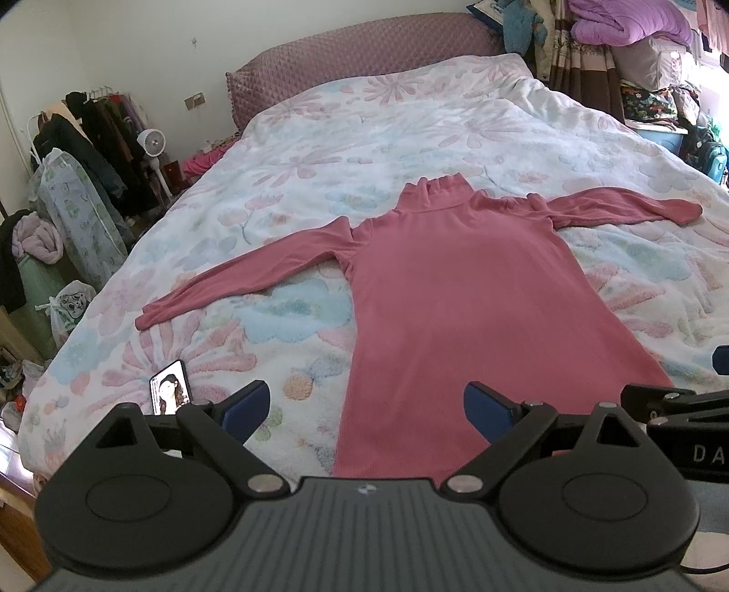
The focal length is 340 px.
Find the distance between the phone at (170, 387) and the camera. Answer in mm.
423 millimetres.
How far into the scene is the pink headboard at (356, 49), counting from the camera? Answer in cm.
167.6 centimetres.
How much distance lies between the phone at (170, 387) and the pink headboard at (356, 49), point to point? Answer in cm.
212.5 centimetres.
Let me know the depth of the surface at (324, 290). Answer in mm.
525 millimetres.
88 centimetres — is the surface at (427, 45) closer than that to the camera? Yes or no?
No.
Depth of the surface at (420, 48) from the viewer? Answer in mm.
1613 millimetres.
